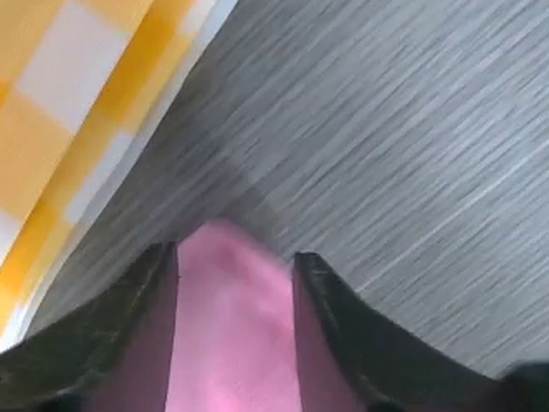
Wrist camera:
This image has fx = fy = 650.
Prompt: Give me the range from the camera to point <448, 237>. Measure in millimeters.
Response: about 175 mm

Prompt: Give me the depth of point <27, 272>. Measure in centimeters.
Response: about 15.8 cm

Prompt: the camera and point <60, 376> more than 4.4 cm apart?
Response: yes

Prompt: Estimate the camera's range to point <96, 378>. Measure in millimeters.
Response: about 74 mm

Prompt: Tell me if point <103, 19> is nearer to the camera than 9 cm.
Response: no

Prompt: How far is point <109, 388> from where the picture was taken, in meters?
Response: about 0.074 m

